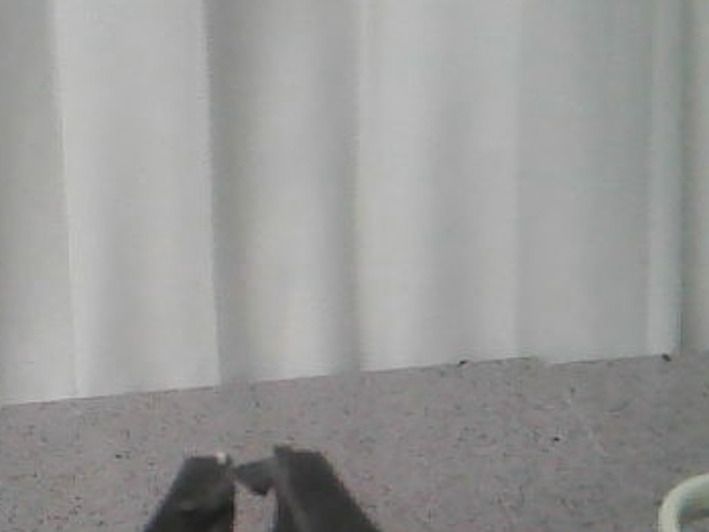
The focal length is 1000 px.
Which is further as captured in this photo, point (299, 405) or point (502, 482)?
point (299, 405)

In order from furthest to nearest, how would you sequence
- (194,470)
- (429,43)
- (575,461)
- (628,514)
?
(429,43) → (575,461) → (628,514) → (194,470)

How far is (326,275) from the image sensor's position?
0.657 meters

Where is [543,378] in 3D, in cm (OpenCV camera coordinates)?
(11.7, 7.1, 64.5)

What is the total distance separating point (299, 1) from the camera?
2.008 feet

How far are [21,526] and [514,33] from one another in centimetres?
39.6

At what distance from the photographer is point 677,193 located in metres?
0.642

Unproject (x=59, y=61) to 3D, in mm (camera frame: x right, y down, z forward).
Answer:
(-179, -125, 600)

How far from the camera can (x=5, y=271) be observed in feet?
2.079

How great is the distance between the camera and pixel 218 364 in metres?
0.662

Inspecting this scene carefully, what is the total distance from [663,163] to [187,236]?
0.294m

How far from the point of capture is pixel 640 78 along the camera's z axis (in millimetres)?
616

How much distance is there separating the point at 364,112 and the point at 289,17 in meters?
0.074

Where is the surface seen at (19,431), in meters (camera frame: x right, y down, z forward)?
(-0.211, 0.104, 0.612)

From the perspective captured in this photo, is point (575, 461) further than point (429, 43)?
No

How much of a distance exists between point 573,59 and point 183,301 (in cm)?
28.1

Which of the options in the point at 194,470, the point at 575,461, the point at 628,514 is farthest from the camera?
the point at 575,461

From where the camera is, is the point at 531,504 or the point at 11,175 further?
the point at 11,175

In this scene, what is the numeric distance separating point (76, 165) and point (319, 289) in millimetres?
176

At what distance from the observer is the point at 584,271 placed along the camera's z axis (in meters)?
0.651

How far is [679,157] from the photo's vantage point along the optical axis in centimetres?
63.7

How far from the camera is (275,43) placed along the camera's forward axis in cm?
61.6

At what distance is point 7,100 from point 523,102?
0.315 m
